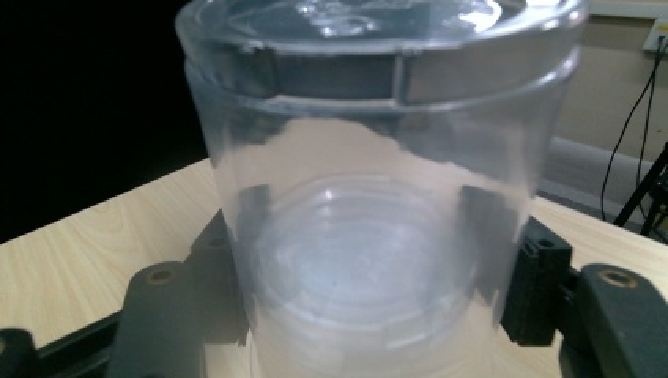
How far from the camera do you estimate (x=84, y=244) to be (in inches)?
13.60

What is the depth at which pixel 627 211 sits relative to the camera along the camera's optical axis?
0.916 meters

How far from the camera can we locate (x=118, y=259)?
1.072ft

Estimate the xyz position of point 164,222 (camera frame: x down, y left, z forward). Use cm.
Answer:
(3.7, 18.2, 36.9)

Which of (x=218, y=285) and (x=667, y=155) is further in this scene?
(x=667, y=155)

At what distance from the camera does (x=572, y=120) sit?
1307mm

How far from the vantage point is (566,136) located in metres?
1.350

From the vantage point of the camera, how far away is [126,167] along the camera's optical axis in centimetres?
76.2

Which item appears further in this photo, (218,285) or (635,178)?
(635,178)

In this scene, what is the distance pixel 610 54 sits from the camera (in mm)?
1139

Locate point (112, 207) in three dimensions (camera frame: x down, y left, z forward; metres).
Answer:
(0.022, 0.257, 0.397)

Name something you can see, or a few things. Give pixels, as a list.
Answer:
- uppermost cup [378,196]

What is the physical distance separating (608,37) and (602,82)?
5.92 inches

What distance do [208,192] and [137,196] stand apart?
0.284 feet

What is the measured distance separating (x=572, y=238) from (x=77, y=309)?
44.5 cm

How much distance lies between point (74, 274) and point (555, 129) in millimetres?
1580

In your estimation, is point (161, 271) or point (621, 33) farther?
point (621, 33)

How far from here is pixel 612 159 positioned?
1.195 metres
